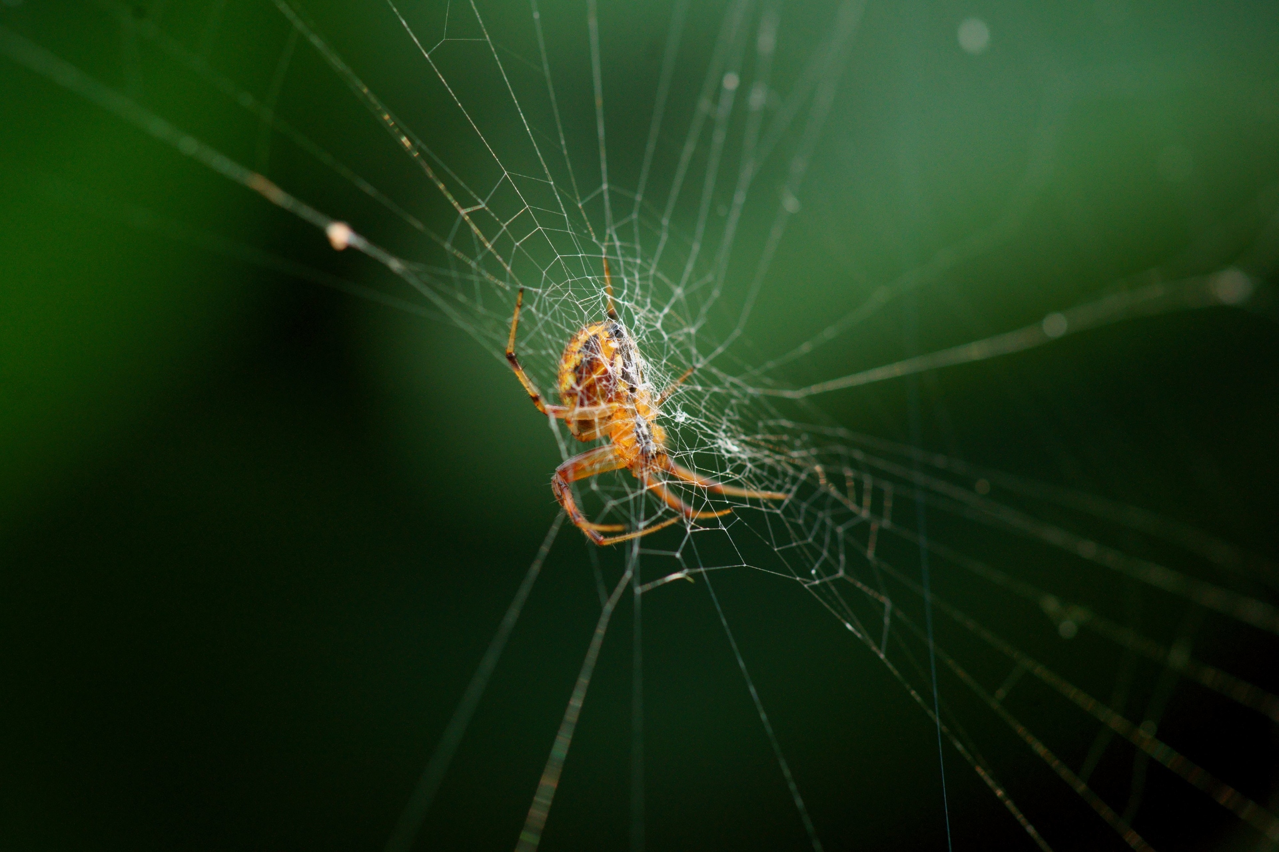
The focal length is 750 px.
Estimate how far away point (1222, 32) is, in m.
0.03
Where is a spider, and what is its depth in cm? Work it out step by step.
Pixel: (617, 419)
Endpoints: (522, 289), (671, 524)
Span in the image = √((671 − 522)² + (524 − 289)²) = 278 px
Actual span ≈ 1.4 cm
Depth = focal length × actual span / span in the image = 750 × 1.4 / 278 = 3.8 cm
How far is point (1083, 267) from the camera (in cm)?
3.3
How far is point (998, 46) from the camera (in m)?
0.03
